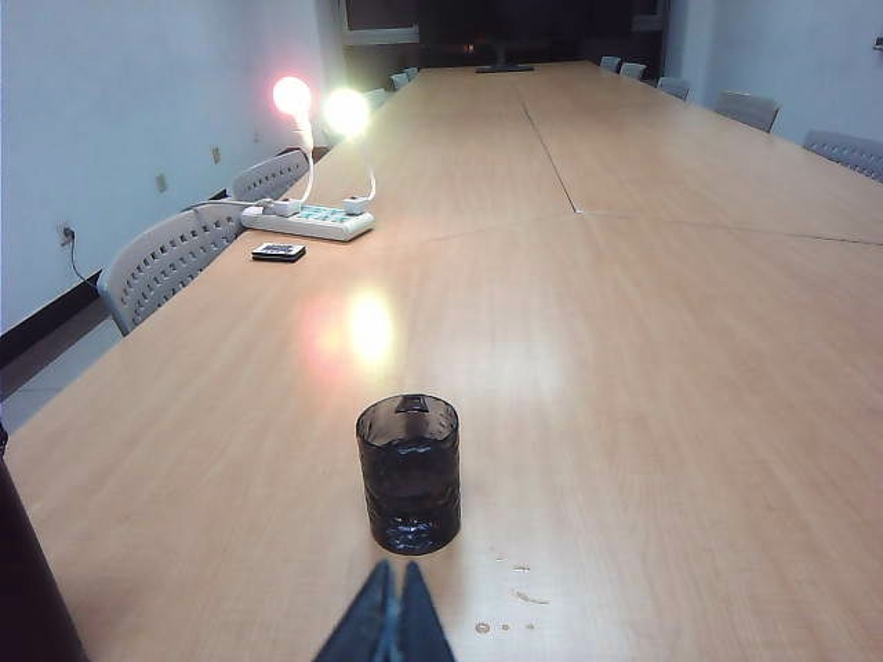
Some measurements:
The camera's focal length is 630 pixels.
1. Find the true width of the cup. Answer in mm. Answer in a sentence.
Measured across, the cup comes to 74 mm.
2. Next: overall length of the cup. Answer in mm. Answer in a sentence.
The true length of the cup, not its pixel size, is 121 mm.
3. Given the white power strip and the cup, return the one closer to the camera. Answer in a sentence.
In this photo, of the white power strip and the cup, the one closer to the camera is the cup.
4. Length of the straight line joining the white power strip at [306, 217] and the cup at [410, 473] in mm? Answer in a sentence.
The 3D distance between the white power strip and the cup comes to 919 mm.
